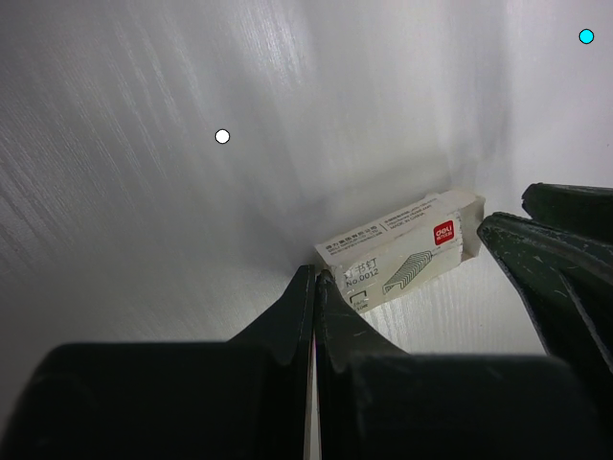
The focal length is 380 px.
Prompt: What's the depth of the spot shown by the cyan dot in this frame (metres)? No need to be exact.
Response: Looking through the camera, the spot shown by the cyan dot is about 0.14 meters away.

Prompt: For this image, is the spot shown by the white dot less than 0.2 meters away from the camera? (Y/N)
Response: Y

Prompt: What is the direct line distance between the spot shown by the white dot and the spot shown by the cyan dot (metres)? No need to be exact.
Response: The distance from the spot shown by the white dot to the spot shown by the cyan dot is 0.14 meters.

